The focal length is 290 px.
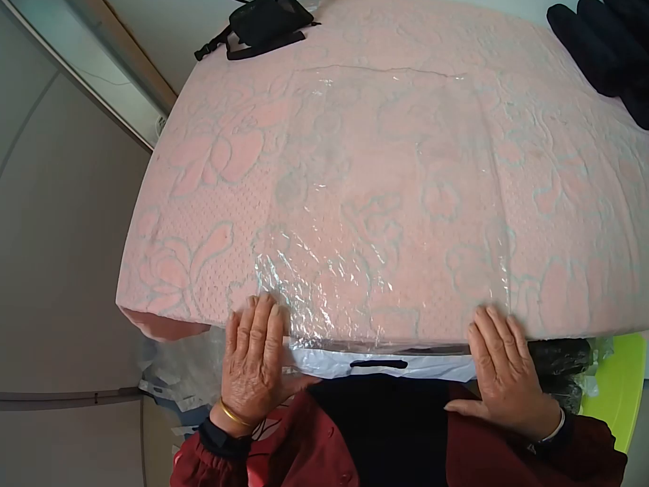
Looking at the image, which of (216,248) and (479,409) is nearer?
(479,409)

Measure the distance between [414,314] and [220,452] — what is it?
0.288m

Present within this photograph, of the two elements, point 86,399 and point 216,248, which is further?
point 86,399

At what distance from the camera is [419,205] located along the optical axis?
34.5cm

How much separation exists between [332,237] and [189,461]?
1.143 ft

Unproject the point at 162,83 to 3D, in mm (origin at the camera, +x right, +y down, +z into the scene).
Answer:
(-575, -589, 810)

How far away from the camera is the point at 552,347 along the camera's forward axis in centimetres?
56.8

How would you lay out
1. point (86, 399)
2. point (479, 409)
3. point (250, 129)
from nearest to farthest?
point (479, 409) < point (250, 129) < point (86, 399)

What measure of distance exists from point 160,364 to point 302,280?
0.994m

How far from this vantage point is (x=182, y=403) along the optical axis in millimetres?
861

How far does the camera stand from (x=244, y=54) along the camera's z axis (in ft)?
1.603

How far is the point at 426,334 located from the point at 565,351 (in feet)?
2.079

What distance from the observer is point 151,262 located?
37.5 cm

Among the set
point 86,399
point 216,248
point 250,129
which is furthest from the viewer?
point 86,399

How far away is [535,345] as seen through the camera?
59.2 centimetres

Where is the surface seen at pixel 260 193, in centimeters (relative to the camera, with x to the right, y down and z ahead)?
(-8.7, -6.8, 38.4)

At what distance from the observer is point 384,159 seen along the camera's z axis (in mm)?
371

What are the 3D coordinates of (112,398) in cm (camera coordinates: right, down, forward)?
(-86.1, 60.6, 81.1)

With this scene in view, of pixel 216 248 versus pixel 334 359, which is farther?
pixel 216 248

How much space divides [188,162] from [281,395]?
0.377 metres

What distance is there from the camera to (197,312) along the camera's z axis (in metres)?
0.342

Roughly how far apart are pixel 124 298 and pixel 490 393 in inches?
20.26

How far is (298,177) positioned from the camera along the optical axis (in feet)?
1.245
